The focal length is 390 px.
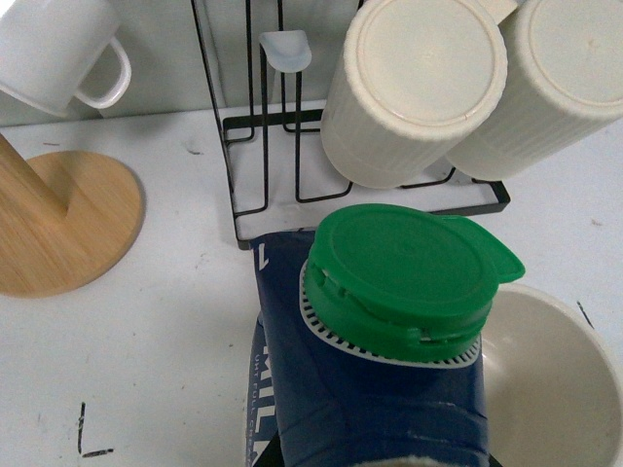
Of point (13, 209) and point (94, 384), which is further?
point (13, 209)

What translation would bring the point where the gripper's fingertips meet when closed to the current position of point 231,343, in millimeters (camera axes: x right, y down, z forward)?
(-62, 48, 155)

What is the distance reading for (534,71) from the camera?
0.177m

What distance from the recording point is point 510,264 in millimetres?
91

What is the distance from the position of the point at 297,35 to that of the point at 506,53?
0.325 feet

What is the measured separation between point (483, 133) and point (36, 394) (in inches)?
11.99

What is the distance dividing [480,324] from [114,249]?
10.35 inches

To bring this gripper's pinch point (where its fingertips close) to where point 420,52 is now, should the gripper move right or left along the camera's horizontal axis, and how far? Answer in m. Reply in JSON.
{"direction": "right", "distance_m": 0.039}

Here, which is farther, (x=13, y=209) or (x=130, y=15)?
(x=13, y=209)

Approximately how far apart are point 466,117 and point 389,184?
80mm

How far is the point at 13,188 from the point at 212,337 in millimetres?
155

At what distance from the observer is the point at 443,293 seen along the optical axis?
0.234ft

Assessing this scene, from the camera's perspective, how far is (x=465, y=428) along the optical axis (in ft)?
0.205

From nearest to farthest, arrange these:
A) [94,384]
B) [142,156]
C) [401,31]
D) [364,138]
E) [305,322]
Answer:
[305,322] < [401,31] < [364,138] < [94,384] < [142,156]

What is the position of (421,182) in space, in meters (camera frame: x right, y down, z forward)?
(0.093, -0.048, 0.328)

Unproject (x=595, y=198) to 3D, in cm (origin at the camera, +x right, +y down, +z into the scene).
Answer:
(25.2, -3.6, 34.3)

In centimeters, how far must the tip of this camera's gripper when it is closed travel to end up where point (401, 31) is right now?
13.5

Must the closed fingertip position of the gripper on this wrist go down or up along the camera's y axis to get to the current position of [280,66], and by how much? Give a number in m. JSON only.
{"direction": "up", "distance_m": 0.093}

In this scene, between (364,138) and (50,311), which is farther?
(50,311)

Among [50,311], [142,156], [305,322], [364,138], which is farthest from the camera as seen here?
[142,156]

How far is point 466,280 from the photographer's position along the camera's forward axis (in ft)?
0.241

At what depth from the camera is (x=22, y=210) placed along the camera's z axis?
0.280 metres

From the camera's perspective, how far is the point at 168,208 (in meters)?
0.306

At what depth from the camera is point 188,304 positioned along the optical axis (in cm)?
26.8

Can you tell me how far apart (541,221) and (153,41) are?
0.336 metres

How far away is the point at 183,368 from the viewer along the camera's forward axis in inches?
9.72

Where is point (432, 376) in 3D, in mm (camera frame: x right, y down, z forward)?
(21, 24, 68)
